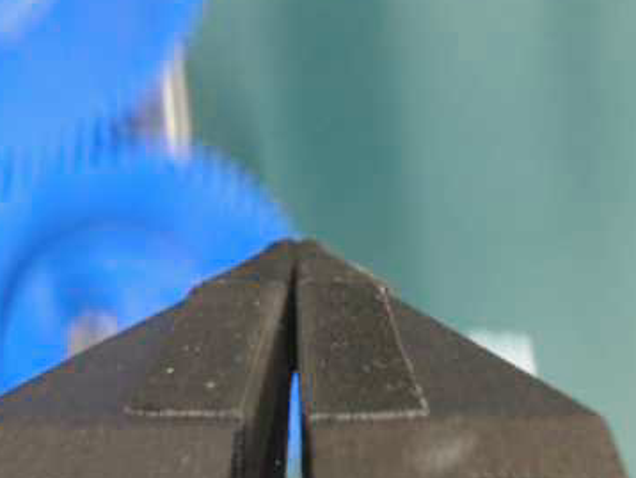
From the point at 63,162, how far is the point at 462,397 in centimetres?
18.7

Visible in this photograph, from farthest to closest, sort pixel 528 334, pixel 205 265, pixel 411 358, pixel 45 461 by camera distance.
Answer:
pixel 528 334 > pixel 205 265 > pixel 411 358 > pixel 45 461

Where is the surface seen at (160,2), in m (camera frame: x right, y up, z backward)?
(-0.037, 0.055, -0.265)

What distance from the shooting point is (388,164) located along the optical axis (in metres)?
0.32

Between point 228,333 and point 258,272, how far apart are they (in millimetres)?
25

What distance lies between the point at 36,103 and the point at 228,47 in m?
0.07

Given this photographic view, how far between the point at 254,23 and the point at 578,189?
103 mm

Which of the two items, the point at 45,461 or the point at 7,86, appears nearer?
the point at 45,461

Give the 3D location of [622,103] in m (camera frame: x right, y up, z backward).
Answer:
(0.085, 0.038, -0.315)

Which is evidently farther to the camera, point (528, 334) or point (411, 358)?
point (528, 334)

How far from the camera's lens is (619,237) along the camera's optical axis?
12.33 inches

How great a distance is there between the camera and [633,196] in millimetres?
314

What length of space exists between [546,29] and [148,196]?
0.413 ft

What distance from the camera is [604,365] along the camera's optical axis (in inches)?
12.26

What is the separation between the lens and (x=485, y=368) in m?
0.11

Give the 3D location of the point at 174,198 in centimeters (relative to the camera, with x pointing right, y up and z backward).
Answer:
(-3.4, 1.0, -26.8)

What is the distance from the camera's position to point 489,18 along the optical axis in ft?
1.05

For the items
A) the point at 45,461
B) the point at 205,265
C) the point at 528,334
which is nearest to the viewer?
the point at 45,461

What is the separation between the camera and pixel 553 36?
318 mm

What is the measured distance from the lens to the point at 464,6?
0.32 meters

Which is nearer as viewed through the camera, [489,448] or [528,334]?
[489,448]

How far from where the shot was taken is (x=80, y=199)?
0.27 m
